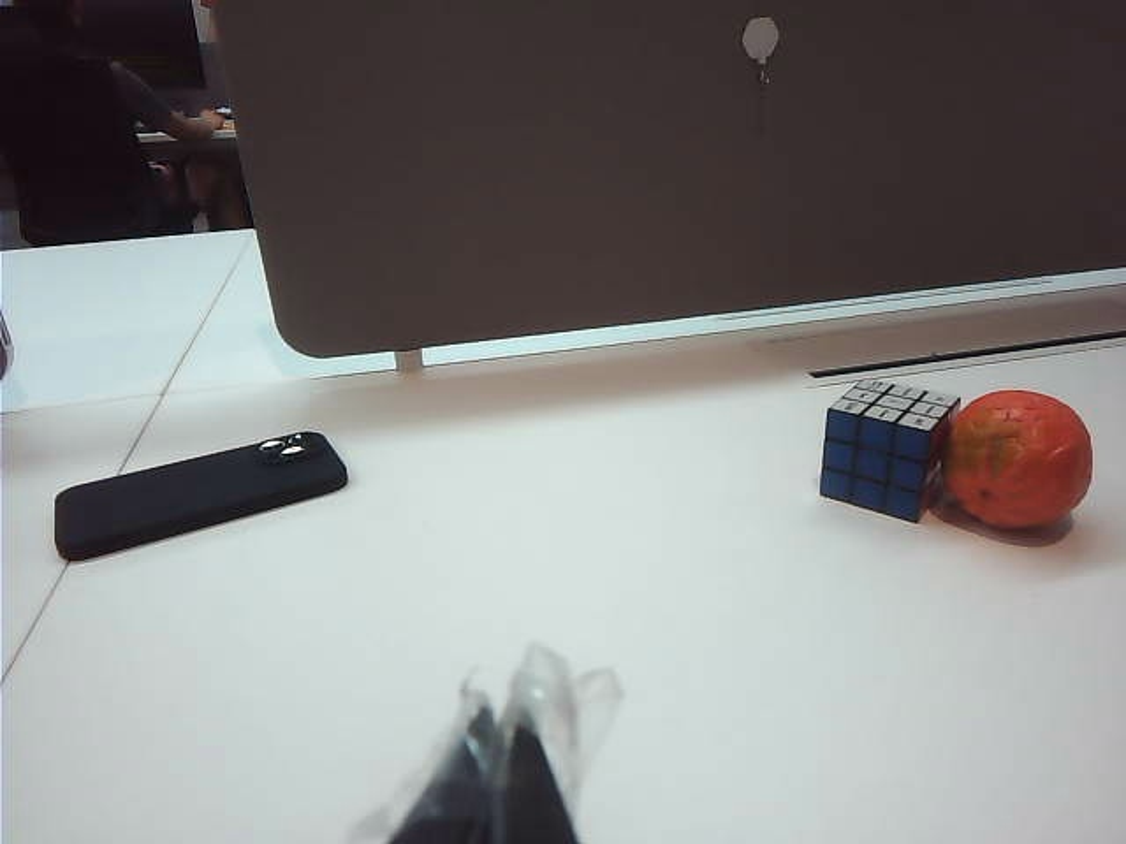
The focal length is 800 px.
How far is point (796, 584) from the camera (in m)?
0.403
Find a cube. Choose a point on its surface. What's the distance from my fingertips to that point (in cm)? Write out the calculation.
Where the fingertips would meet: pixel (499, 744), depth ≈ 9.5 cm
Cube: pixel (885, 429), depth ≈ 44.1 cm
Ahead = object depth - fingertip depth = 44.1 - 9.5 = 34.6 cm
Right of the fingertips ≈ 17.9 cm
Down from the fingertips ≈ -3.5 cm
Distance = √(ahead² + right² + down²) = √(34.6² + 17.9² + (-3.5)²) = 39.1 cm
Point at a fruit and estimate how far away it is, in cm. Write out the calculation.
Location: (1017, 456)
Edge pixels: (1017, 391), (1017, 526)
Size in pixels = 526 - 391 = 135 px
True size ≈ 7.1 cm
Depth = focal length · true size / size in pixels = 800 · 7.1 / 135 = 42.1 cm
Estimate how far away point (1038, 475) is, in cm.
40.4
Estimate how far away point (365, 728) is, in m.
0.327
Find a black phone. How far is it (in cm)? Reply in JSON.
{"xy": [115, 514], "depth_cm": 47.1}
